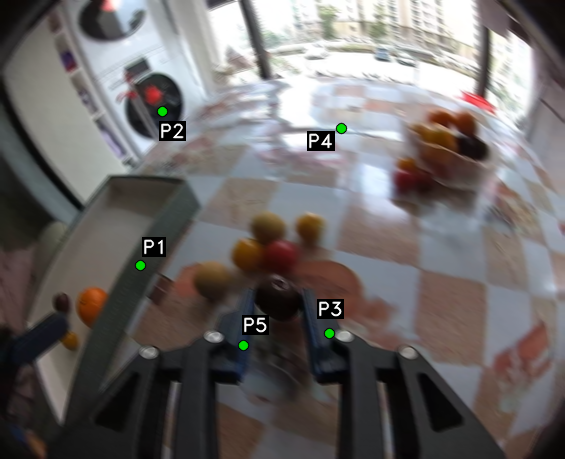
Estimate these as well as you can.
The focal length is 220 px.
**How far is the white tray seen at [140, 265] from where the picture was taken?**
15.5 cm

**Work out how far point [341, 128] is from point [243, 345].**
26.9 cm

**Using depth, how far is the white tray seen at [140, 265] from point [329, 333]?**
15.5 cm

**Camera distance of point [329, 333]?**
8.2 cm

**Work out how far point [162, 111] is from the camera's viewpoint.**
113.5 cm

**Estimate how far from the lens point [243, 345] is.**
7.8 cm

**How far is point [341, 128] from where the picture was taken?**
24.6 cm

